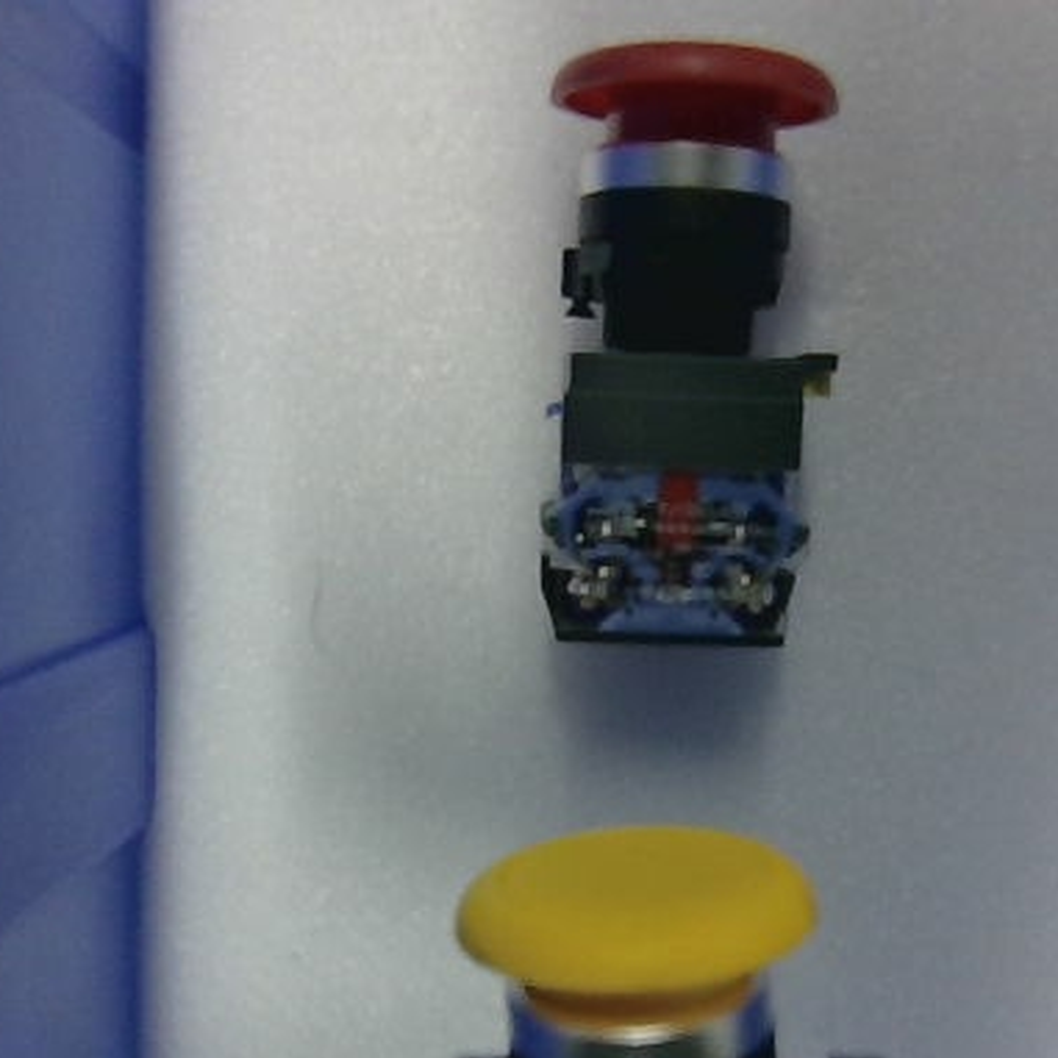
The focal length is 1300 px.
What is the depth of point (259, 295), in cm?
19.5
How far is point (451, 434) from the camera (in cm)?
20.1
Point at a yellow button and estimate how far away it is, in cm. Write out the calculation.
Location: (615, 909)
Edge pixels: (459, 912), (815, 912)
Span in the image = 815 - 459 = 356 px
Actual span ~ 4.1 cm
Distance from the camera = focal length * actual span / span in the image = 1300 * 4.1 / 356 = 15.0 cm
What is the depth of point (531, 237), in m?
0.196
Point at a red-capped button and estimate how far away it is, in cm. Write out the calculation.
Location: (656, 90)
Edge pixels: (553, 86), (836, 102)
Span in the image = sqrt((836 - 553)**2 + (102 - 86)**2) = 283 px
Actual span ~ 3.6 cm
Distance from the camera = focal length * actual span / span in the image = 1300 * 3.6 / 283 = 16.5 cm
